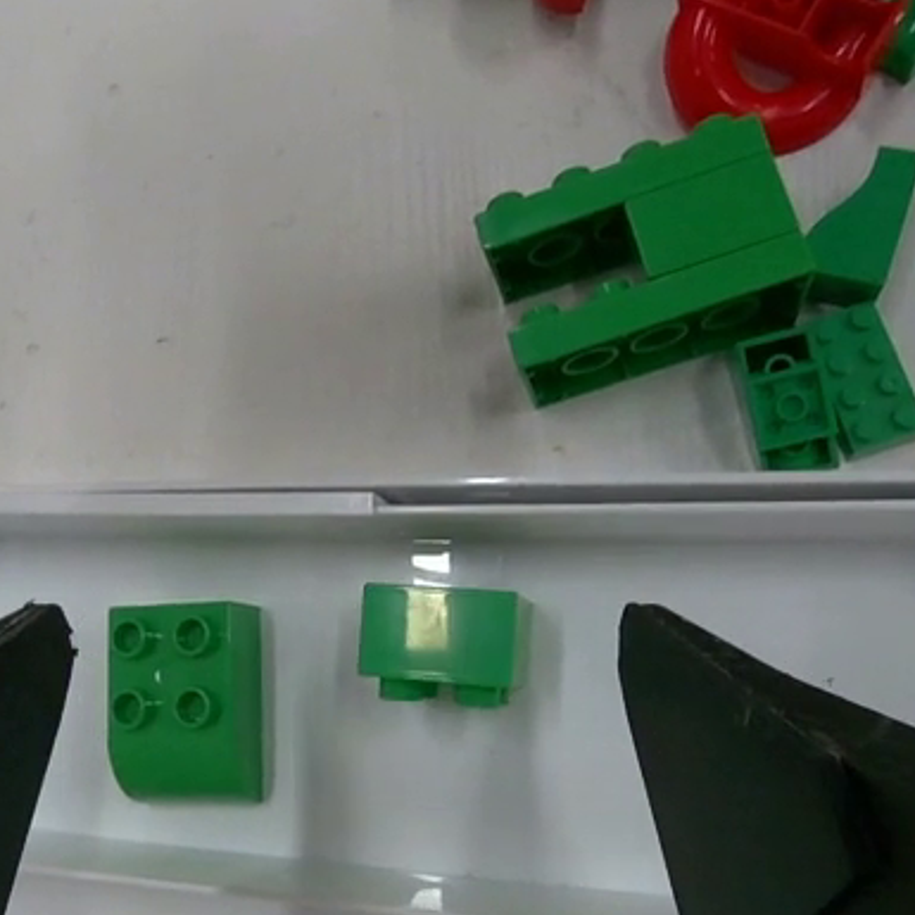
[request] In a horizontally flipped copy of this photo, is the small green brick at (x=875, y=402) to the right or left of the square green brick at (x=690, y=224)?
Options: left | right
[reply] left
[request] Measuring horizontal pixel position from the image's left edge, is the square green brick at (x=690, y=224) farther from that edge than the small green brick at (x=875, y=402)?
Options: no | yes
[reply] no
